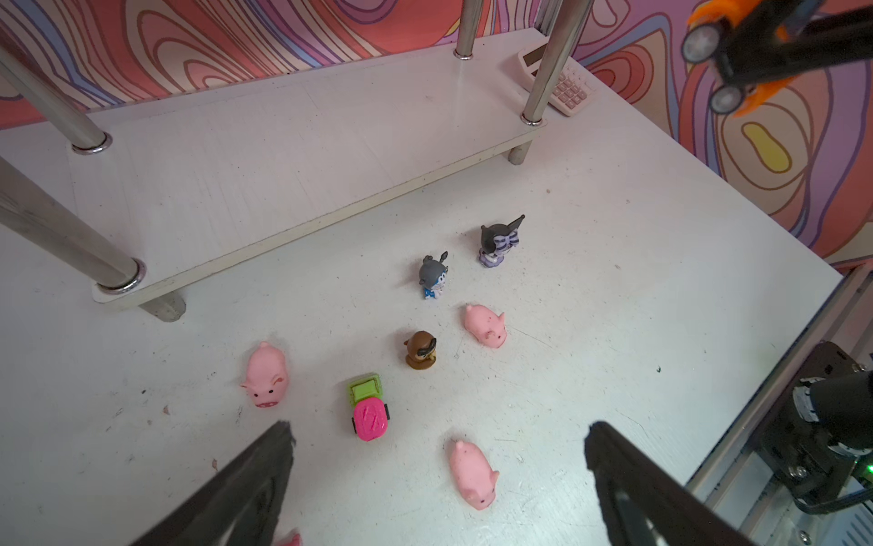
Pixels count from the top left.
[request] Which direction, left or right, do you sweep the dark horned figurine at (498, 239) to get it farther from the gripper, as the camera sees it?
[reply] Right.
[request] To back off from the dark horned figurine at (498, 239), should the gripper head left or right in the camera's view?
[reply] Left.
